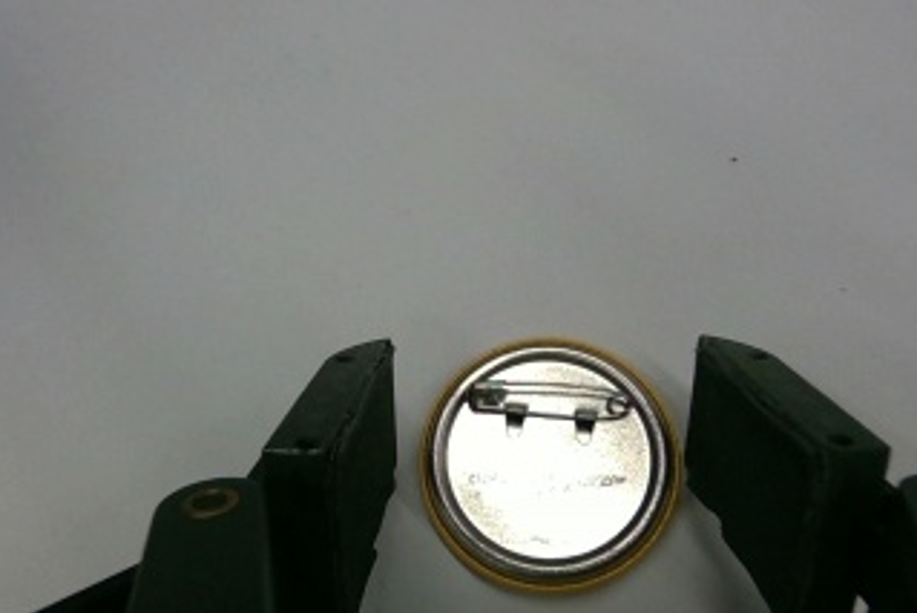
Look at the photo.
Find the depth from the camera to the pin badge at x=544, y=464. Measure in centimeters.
The image puts the pin badge at x=544, y=464 at a depth of 10.6 cm.

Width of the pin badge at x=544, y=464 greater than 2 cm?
Yes.

